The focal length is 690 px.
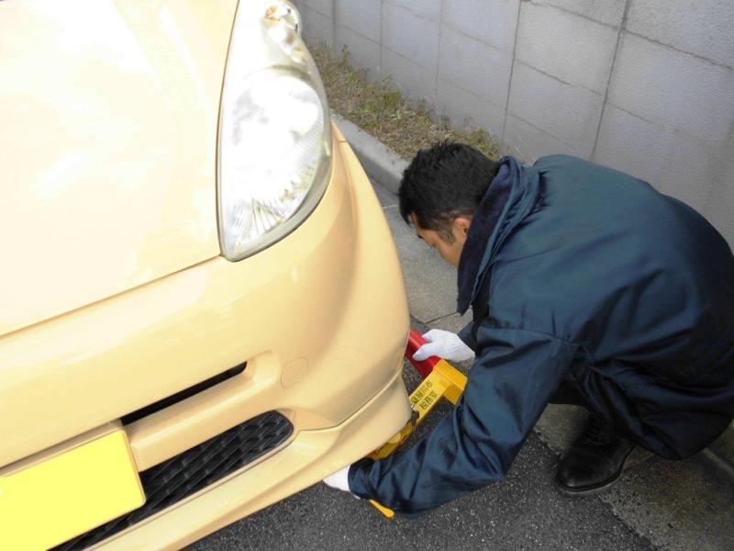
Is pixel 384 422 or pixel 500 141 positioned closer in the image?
pixel 384 422

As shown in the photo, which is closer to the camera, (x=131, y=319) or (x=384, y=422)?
(x=131, y=319)

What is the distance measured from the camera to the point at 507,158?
4.84 feet

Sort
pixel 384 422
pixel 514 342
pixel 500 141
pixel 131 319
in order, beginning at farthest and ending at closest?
pixel 500 141
pixel 384 422
pixel 514 342
pixel 131 319

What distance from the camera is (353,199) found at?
1.46m

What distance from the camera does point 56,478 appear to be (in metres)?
1.10

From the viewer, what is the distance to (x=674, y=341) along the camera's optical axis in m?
1.43

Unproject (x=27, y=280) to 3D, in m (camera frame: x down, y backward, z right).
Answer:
(0.01, -1.08, -0.53)

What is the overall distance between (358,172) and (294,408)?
1.80 ft

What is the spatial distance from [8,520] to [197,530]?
35 cm

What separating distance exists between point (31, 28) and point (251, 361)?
0.85m

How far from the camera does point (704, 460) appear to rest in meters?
1.88

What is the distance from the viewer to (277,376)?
49.2 inches

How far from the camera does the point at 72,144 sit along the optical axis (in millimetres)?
1213

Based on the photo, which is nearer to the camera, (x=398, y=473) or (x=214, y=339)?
(x=214, y=339)

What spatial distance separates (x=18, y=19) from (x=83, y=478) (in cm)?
97

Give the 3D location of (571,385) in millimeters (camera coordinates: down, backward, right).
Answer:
(268, -1688, 499)

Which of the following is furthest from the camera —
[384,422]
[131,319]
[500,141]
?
[500,141]

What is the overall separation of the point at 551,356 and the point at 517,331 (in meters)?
0.09

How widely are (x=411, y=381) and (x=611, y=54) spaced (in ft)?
4.48

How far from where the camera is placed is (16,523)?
110cm

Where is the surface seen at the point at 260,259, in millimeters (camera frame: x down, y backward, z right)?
(-28, -1200, -186)

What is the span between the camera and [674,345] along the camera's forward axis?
56.7 inches
